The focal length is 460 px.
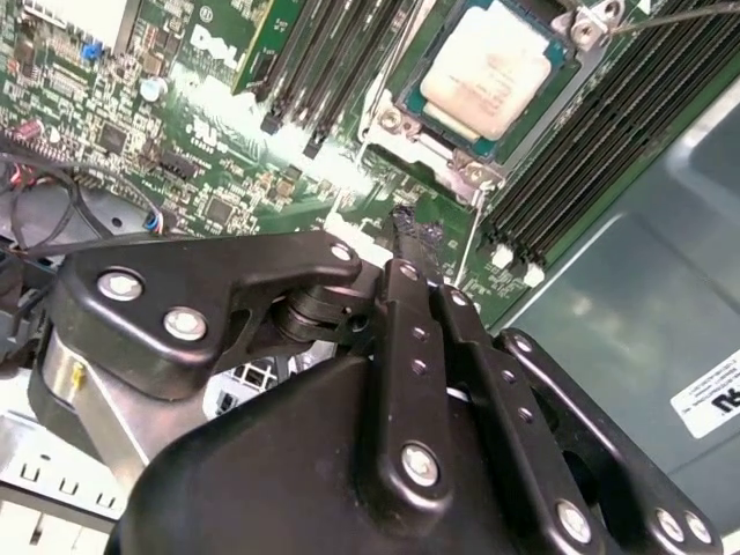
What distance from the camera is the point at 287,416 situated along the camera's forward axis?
0.220 ft

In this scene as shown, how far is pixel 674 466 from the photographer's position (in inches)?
5.54

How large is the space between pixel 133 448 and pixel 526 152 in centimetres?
19.8

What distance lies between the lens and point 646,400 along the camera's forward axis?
0.525 feet

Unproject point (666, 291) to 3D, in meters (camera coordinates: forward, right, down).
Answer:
(0.174, 0.114, 0.006)

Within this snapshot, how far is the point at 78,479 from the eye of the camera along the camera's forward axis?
0.225m

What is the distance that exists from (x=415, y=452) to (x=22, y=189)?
248 millimetres

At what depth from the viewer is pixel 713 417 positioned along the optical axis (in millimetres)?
138

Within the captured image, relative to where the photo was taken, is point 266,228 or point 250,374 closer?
point 250,374

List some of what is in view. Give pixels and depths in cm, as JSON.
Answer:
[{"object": "silver cpu cover", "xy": [486, 72], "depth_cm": 18.7}]

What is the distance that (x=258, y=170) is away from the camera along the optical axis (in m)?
0.223

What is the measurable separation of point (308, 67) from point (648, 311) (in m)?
0.169

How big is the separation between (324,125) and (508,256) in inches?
4.16

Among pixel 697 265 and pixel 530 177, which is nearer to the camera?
pixel 697 265

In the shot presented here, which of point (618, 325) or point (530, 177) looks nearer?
point (618, 325)

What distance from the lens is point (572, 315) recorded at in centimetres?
21.5

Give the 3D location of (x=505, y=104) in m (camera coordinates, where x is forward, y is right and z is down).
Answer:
(0.194, 0.058, -0.072)

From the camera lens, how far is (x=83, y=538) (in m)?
0.469
